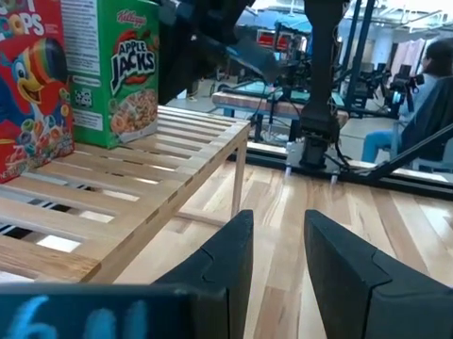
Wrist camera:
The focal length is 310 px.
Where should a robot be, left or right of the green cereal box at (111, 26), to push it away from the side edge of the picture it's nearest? left
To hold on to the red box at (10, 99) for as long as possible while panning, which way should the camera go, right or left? left
